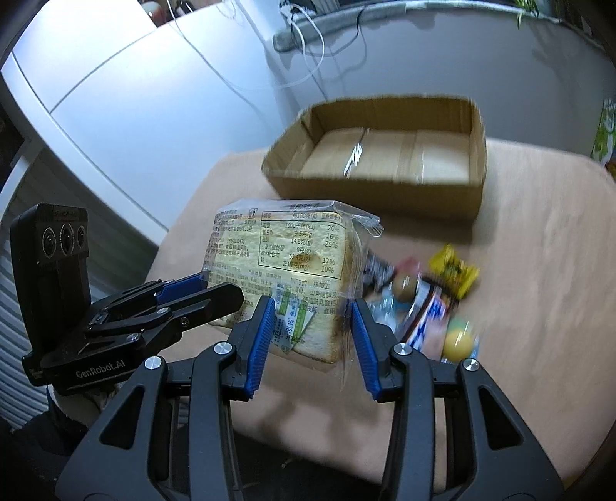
### Say whether the yellow packet located at (x=454, y=273) is located less than 8.2 centimetres from the camera that shot this.
no

### At what distance from the camera does the yellow ball located at (x=458, y=338) appear? I need it in cm. Digits only.
14.2

### What is the distance between the camera and pixel (x=345, y=138)? I need it in cm. Digits only.
34.8

### what is distance of pixel (x=372, y=50) to the camera
I need it in cm. Digits only.
48.6

### Estimate depth: pixel (x=352, y=421). I need it in cm. Digits only.
15.2

### Of the two, pixel (x=159, y=250) and pixel (x=413, y=206), which is closest to the camera?
pixel (x=413, y=206)

